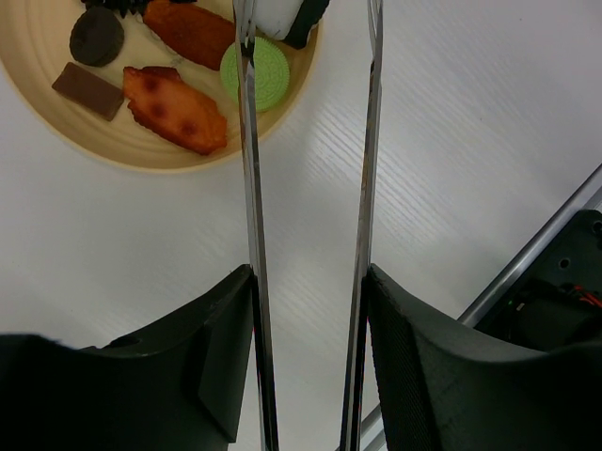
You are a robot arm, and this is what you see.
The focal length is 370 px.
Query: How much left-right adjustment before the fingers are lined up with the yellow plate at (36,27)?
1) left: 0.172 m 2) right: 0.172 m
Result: 1
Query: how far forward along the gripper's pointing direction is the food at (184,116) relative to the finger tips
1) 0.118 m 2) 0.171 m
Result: 1
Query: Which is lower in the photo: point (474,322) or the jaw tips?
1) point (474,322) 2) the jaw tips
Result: 1
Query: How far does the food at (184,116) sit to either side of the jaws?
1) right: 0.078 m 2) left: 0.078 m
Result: 2
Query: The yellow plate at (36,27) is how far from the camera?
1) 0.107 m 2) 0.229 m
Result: 2
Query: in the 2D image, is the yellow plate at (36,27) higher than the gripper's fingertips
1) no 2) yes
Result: 2
